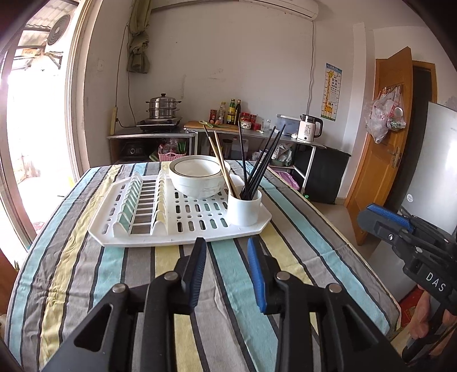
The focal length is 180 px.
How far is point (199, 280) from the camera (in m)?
0.088
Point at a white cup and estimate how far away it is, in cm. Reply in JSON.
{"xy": [242, 212], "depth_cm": 33.7}
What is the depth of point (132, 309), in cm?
6.0
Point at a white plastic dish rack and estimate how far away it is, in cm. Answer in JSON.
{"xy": [142, 211], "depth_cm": 36.3}
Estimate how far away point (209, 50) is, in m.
1.243
